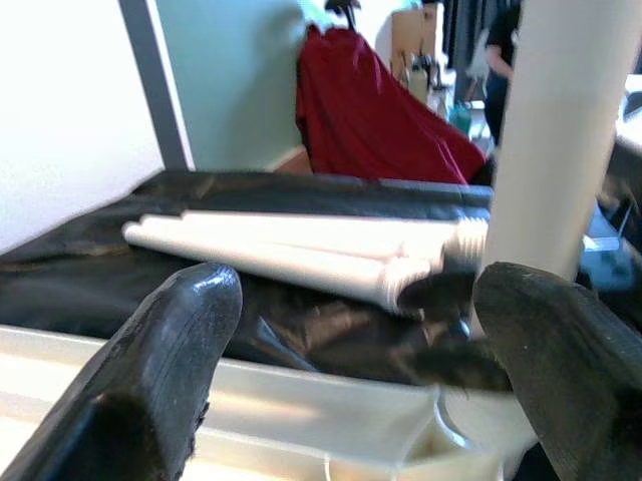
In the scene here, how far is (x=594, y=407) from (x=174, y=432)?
0.068 meters

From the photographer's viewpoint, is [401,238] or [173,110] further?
[173,110]

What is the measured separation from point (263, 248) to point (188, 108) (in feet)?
2.293

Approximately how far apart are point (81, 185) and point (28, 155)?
0.097m

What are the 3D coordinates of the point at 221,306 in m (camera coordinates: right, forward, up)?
(-0.024, 0.088, -0.015)

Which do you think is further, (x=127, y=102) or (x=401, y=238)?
(x=127, y=102)

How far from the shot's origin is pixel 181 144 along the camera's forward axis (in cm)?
92.3

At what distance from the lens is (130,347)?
2.53 inches

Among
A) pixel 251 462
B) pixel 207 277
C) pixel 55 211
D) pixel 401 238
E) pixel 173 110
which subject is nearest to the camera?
pixel 207 277

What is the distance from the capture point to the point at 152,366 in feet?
0.206

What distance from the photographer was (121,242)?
496 millimetres

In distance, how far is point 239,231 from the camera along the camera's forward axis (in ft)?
1.476

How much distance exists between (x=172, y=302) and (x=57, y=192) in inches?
28.69

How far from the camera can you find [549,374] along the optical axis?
0.074 meters

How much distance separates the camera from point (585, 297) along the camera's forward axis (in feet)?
0.239

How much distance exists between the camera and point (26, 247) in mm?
503

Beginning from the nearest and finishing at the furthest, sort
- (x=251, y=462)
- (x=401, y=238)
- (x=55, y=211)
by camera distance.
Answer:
(x=251, y=462) < (x=401, y=238) < (x=55, y=211)

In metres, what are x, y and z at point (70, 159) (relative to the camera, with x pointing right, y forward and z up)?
(-0.444, 0.683, 0.134)

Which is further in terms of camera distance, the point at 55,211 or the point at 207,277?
the point at 55,211

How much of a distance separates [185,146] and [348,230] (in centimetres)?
67.0

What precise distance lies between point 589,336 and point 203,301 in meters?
0.069

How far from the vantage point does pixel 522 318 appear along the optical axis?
82 millimetres

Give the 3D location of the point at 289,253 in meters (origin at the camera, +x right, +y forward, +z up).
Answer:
(-0.038, 0.386, -0.014)
